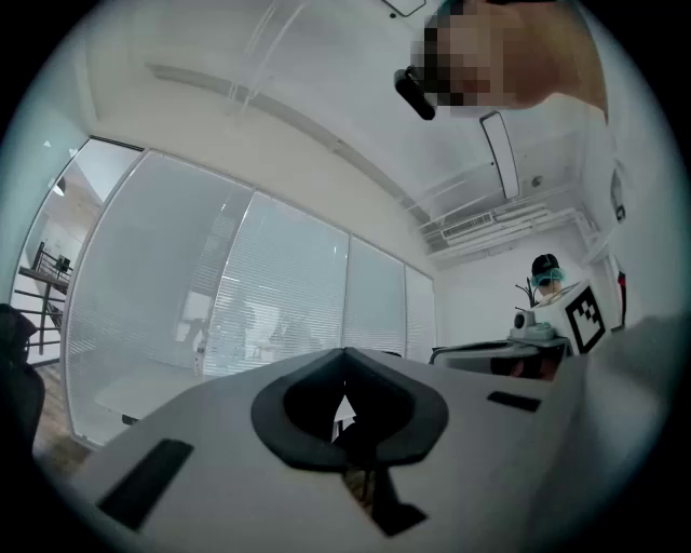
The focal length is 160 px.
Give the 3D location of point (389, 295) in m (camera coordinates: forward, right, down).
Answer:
(2.063, 0.570, 0.269)

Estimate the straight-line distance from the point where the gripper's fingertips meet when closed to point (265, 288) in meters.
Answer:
1.241

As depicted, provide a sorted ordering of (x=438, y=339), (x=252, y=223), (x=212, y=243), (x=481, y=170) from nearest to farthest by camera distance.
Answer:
(x=212, y=243) → (x=252, y=223) → (x=481, y=170) → (x=438, y=339)

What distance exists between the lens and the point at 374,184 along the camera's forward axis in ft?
8.057

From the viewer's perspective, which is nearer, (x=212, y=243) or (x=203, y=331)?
(x=203, y=331)

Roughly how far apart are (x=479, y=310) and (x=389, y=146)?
10.353 ft

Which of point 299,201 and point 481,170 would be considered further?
point 481,170

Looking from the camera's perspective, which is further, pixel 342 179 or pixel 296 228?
pixel 342 179

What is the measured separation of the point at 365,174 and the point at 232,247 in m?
2.245

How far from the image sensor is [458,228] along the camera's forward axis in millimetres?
2668

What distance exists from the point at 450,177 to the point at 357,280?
2.241 metres

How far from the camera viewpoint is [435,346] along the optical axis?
8.706ft

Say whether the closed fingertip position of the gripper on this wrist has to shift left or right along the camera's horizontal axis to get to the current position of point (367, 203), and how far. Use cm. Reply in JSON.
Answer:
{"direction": "right", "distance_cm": 31.1}

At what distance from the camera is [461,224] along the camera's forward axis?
8.502 ft

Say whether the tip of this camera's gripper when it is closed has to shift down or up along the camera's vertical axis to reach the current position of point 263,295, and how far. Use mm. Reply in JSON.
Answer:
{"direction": "down", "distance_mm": 105}

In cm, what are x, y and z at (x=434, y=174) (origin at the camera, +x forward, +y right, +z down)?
(211.1, 138.6, -156.2)

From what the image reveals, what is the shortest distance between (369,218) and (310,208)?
0.908 m

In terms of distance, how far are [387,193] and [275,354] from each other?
2845 millimetres

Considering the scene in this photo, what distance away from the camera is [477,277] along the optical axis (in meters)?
2.703

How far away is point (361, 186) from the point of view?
2218 mm

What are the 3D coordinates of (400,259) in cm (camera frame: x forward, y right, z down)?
(240.9, 83.5, -22.9)

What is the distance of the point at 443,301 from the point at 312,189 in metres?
3.133

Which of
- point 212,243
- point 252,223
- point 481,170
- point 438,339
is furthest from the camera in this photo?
point 438,339

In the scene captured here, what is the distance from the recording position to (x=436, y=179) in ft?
7.158

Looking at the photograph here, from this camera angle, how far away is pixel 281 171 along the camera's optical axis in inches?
57.25

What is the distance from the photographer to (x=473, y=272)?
278.5 centimetres

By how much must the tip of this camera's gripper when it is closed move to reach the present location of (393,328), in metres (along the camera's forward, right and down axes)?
(1.877, 0.611, 0.644)
